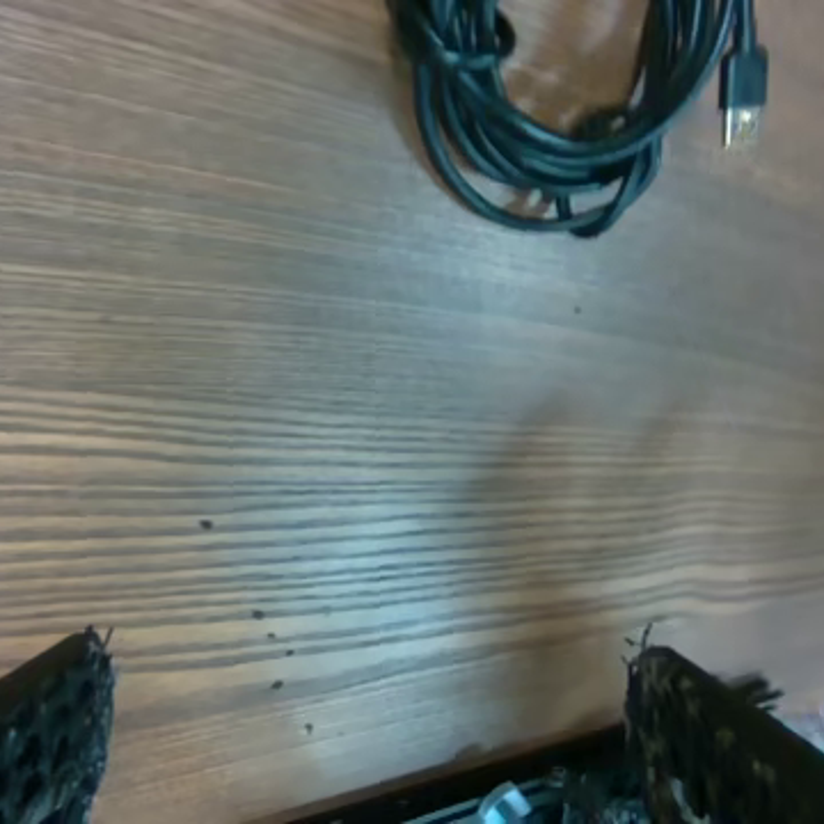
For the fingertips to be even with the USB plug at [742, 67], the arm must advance 0.210 metres.
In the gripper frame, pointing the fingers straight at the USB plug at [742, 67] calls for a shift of 0.125 metres to the right and 0.068 metres up.
